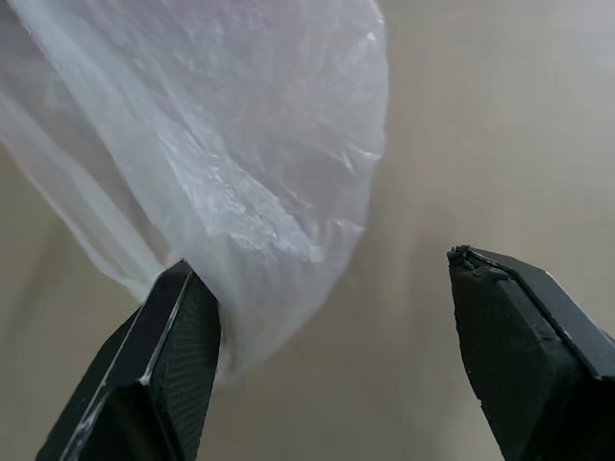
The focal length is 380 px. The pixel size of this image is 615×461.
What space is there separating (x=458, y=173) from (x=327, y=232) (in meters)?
0.055

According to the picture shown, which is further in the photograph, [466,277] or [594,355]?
[466,277]

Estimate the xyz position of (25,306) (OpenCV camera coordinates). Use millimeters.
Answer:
(-86, 24, 116)

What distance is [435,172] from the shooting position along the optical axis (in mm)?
126

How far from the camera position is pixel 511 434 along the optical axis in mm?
68

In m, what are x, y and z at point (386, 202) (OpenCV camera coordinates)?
(0.026, -0.009, 0.117)

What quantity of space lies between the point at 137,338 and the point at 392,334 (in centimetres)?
6.5

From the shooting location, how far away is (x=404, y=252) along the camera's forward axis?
113mm

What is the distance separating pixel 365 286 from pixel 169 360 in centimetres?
5.9

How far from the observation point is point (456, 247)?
96 millimetres

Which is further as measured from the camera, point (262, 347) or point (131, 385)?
point (262, 347)

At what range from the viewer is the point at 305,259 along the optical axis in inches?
3.85

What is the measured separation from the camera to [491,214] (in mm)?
123

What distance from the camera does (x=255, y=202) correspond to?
9.6cm

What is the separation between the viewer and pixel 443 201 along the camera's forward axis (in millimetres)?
123

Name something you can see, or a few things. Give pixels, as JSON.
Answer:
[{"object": "loose film", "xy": [260, 163]}]

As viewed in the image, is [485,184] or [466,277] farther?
[485,184]
